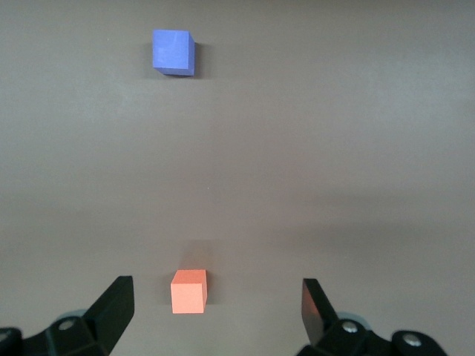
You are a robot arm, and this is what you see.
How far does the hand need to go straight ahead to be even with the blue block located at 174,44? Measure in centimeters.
Depth-wise, along the approach, the blue block located at 174,44 lies in front of the fingers by 34.1 cm.
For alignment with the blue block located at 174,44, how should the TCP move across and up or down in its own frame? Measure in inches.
To center the blue block located at 174,44 on the tool axis, the gripper moves 3.7 in left and 9.6 in up.
